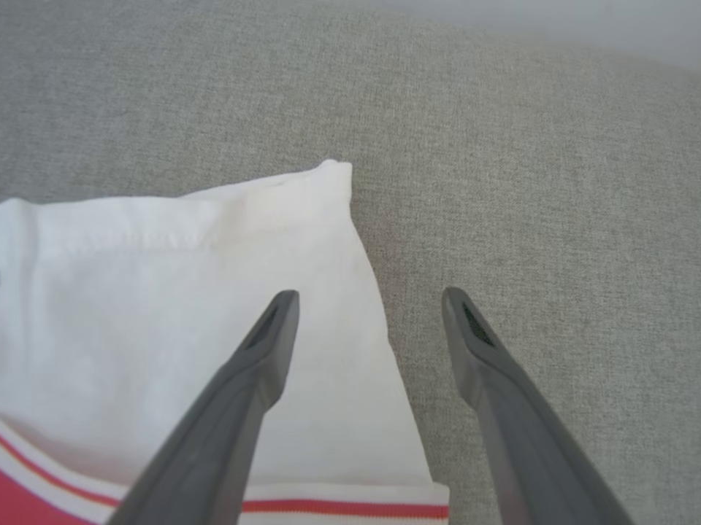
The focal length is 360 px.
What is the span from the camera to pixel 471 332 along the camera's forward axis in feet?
0.289

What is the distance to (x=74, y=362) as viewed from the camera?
0.410ft

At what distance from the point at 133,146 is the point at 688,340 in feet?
0.836

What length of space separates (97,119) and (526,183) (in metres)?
0.191

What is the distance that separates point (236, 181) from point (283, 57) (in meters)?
0.070

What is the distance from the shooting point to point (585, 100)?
7.18 inches

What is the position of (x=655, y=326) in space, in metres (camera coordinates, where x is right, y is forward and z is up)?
(0.134, 0.143, -0.028)

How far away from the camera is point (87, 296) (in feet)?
0.436

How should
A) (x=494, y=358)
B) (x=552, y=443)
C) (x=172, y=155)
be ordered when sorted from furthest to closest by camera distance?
(x=172, y=155) > (x=494, y=358) > (x=552, y=443)

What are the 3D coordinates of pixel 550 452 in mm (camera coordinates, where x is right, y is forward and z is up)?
(35, 57, -33)

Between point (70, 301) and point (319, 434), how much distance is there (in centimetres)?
9.9

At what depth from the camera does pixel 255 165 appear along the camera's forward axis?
15.9 cm

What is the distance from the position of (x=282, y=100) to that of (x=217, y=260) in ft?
0.264

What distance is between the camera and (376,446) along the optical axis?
0.404ft

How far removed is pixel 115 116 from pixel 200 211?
6.7 cm

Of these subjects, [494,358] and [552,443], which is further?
[494,358]

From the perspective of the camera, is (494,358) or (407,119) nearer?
(494,358)

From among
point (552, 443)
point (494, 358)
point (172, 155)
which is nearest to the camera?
point (552, 443)

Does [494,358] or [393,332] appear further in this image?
[393,332]

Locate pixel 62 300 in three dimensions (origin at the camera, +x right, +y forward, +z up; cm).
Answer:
(-10.0, 13.1, -1.4)

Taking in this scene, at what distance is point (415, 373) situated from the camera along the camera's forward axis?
0.133 m

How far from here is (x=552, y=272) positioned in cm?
14.8

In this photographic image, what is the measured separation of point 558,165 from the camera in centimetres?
16.6
